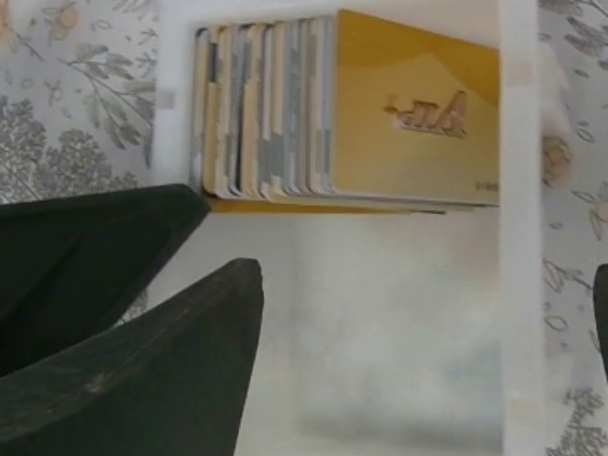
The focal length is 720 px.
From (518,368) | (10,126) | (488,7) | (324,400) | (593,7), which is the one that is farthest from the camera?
(10,126)

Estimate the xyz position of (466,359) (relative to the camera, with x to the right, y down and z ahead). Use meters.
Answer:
(0.061, 0.049, 0.264)

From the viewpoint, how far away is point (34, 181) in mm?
362

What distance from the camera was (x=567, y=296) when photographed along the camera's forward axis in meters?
0.25

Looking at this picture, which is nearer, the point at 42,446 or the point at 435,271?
the point at 42,446

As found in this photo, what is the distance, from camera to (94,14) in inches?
13.82

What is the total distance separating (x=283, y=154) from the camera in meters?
0.22

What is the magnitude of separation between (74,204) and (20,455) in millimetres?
152

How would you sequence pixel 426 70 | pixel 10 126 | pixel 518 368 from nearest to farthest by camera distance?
pixel 518 368 → pixel 426 70 → pixel 10 126

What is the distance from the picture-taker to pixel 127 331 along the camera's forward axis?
0.11 metres

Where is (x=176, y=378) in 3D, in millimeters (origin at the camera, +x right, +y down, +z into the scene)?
(-17, 21, 105)

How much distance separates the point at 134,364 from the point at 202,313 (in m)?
0.02

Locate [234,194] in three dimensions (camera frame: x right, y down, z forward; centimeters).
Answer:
(-2.0, -1.0, 22.7)

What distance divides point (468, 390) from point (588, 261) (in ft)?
0.21

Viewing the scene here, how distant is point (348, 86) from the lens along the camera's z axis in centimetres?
20.9

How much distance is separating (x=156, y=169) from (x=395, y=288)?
0.329 ft

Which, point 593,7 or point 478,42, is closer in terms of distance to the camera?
point 478,42

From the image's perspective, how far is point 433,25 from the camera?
217 millimetres

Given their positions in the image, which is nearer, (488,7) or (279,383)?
(488,7)

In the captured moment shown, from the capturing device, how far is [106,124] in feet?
1.13

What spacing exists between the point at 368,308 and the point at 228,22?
0.12 meters

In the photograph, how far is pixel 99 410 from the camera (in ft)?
0.28

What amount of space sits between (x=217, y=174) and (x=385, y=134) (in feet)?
0.17
